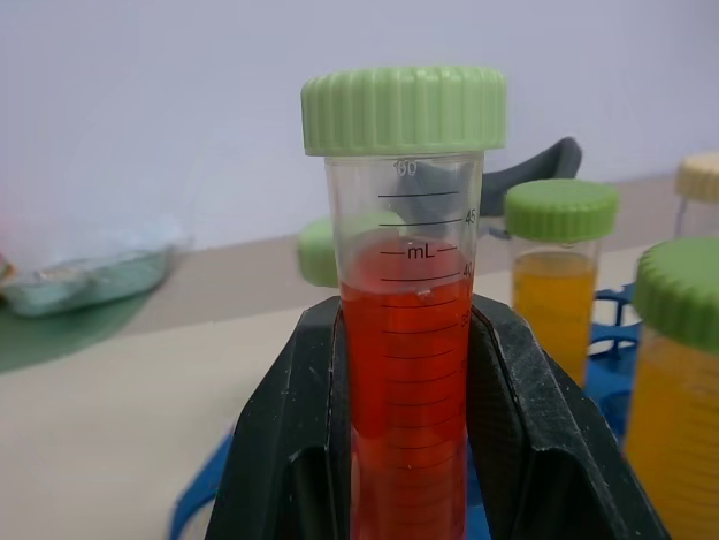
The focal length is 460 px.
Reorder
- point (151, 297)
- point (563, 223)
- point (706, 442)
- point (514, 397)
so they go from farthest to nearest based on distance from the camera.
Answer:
point (151, 297)
point (563, 223)
point (706, 442)
point (514, 397)

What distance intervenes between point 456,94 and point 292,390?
0.156 feet

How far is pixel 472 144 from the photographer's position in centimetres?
6.7

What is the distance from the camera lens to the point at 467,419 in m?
0.09

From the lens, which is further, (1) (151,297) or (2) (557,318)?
(1) (151,297)

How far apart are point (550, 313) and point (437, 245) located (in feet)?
0.33

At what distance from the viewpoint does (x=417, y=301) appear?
0.07 metres

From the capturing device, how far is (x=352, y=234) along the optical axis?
7.6 cm

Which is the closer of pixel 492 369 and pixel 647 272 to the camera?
pixel 492 369

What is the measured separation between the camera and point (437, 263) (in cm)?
7.4

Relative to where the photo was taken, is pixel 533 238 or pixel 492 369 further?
pixel 533 238

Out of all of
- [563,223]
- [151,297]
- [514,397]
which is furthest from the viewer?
[151,297]

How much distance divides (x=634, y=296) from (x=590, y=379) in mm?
95

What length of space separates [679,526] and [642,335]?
0.05 meters

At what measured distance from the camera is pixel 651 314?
0.09m

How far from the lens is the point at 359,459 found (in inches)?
3.54

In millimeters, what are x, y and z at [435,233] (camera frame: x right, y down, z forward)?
(12, -6, 73)

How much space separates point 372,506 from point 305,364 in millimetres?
41

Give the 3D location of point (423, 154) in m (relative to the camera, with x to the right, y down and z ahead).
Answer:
(0.009, -0.017, 0.067)

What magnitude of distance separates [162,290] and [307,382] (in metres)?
0.42

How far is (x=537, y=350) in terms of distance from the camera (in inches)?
2.76

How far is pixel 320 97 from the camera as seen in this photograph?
0.07 metres

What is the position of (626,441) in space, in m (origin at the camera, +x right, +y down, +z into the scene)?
(0.067, 0.043, 0.113)
